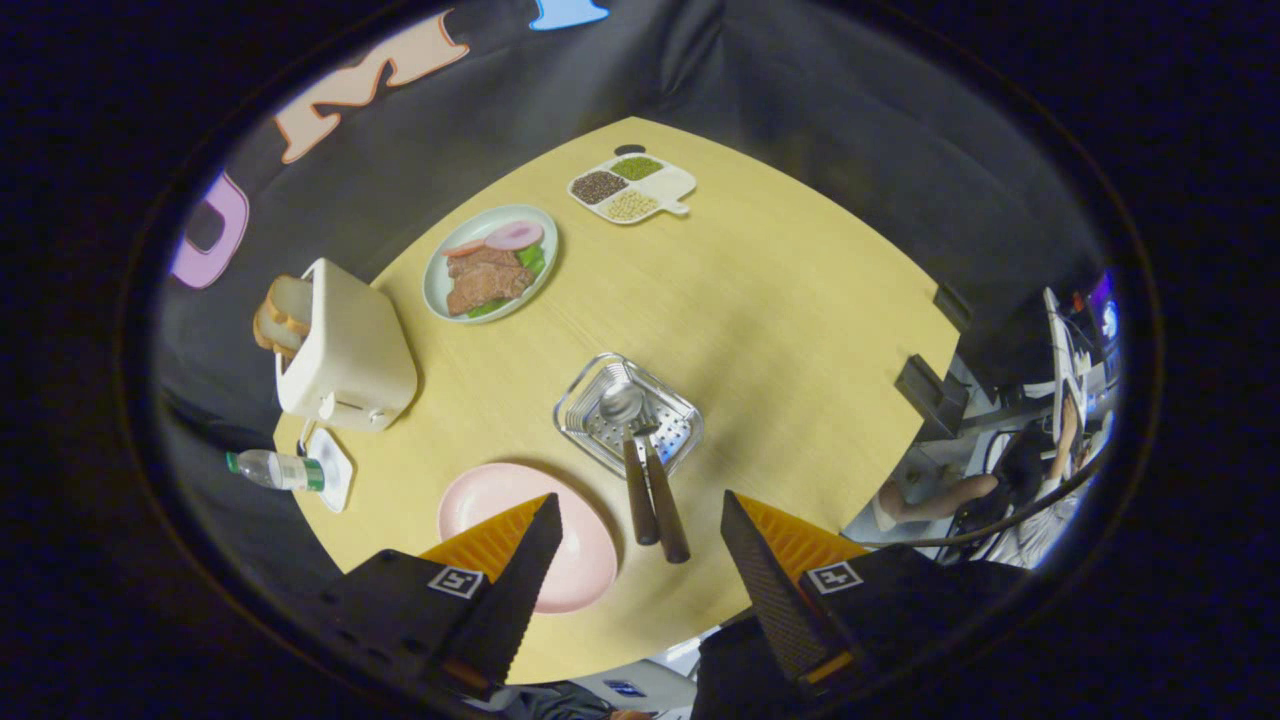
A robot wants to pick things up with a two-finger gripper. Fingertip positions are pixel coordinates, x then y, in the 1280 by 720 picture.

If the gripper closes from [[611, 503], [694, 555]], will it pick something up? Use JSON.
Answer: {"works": true}

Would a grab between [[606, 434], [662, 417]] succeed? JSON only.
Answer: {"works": false, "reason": "misses"}

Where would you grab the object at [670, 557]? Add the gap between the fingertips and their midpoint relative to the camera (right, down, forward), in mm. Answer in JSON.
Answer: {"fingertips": [[625, 534], [698, 516]], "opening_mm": 42, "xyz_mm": [8, 95, 159]}

